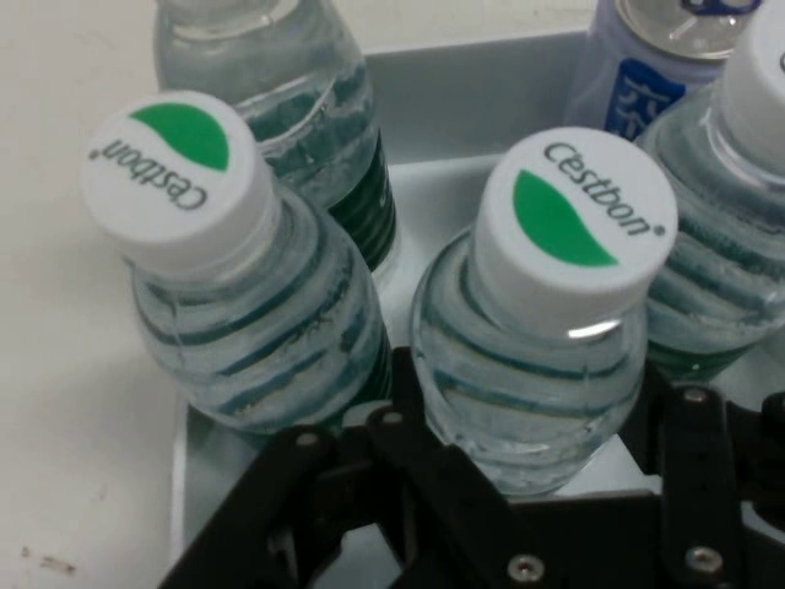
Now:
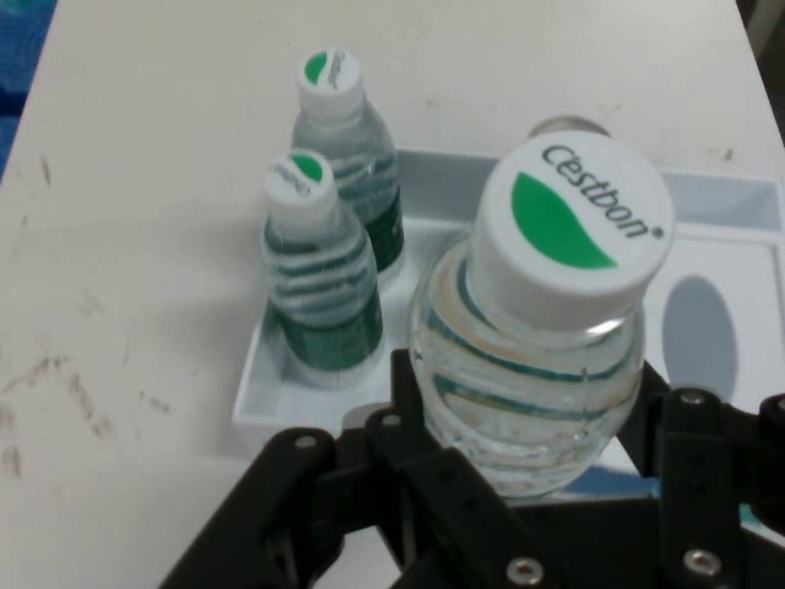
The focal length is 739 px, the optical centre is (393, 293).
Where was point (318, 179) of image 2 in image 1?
[220, 163]
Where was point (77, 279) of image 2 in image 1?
out of view
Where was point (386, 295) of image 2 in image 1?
[385, 295]
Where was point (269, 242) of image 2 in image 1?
[147, 317]
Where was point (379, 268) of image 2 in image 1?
[371, 265]
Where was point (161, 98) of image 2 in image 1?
out of view
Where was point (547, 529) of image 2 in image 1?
on the gripper
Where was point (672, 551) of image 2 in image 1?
on the gripper
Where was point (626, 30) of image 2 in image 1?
out of view
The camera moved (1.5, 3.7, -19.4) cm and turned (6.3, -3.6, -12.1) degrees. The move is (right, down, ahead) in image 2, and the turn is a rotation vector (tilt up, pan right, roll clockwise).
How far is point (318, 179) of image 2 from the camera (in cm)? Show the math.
Same point in image 1: (220, 163)
Lens distortion: small
With the camera's turn undone = (220, 163) rotated by (-6.3, 3.6, 12.1) degrees = (292, 218)
Disparity in y = 218 − 179 = 39 px
Pixels from centre = 218 − 293 = -75 px
Depth = (focal length × move down − pixels from centre × move ahead) / disparity = (739 × 3.7 − (-75) × (-19.4)) / 39 = (2734.3 − 1455) / 39 = 1279.3 / 39 = 32.8 cm
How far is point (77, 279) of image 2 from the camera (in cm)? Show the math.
Same point in image 1: out of view, so can't triangulate
Depth by eye ≈ 53.1 cm
